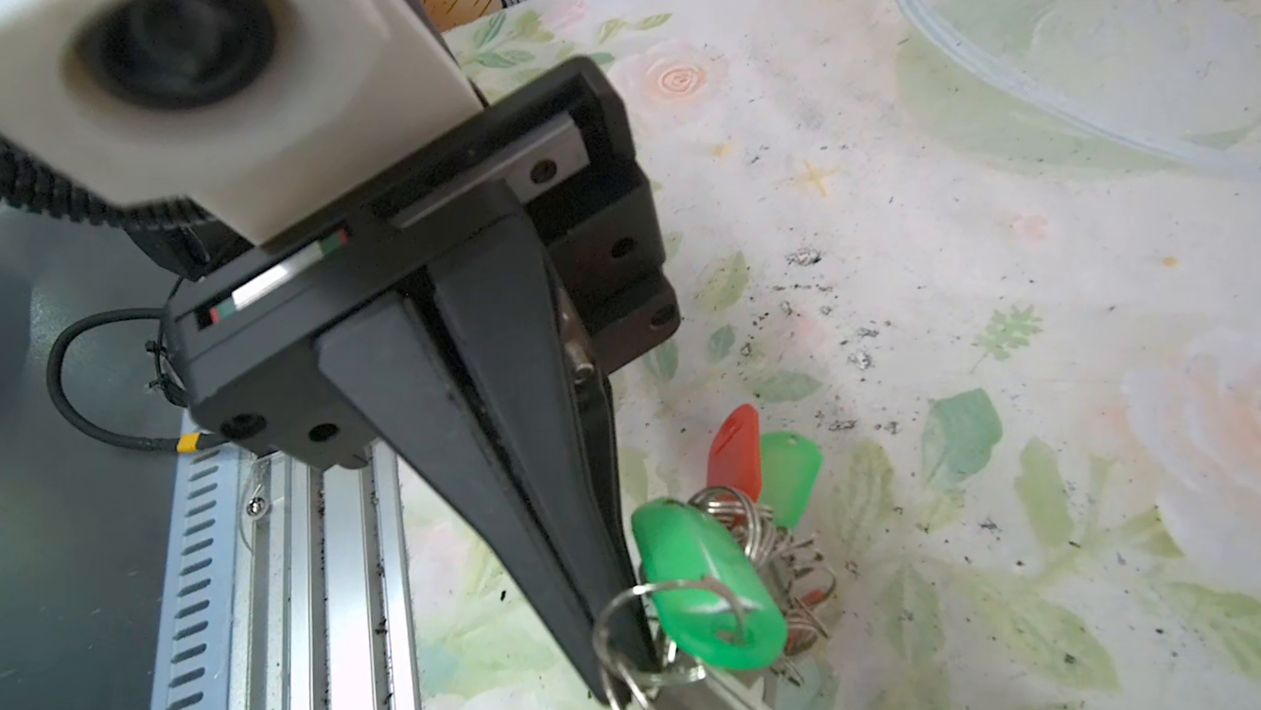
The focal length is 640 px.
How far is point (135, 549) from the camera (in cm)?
34.8
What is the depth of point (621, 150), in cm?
13.5
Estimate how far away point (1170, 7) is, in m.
0.39
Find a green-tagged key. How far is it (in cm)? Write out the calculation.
Pixel: (686, 542)
Edges: (649, 502), (752, 669)
Apparent size = sqrt((752 - 649)^2 + (669 - 502)^2) = 196 px
Physical size: about 3.5 cm
Distance from the camera = focal length * physical size / apparent size = 640 * 3.5 / 196 = 11.4 cm
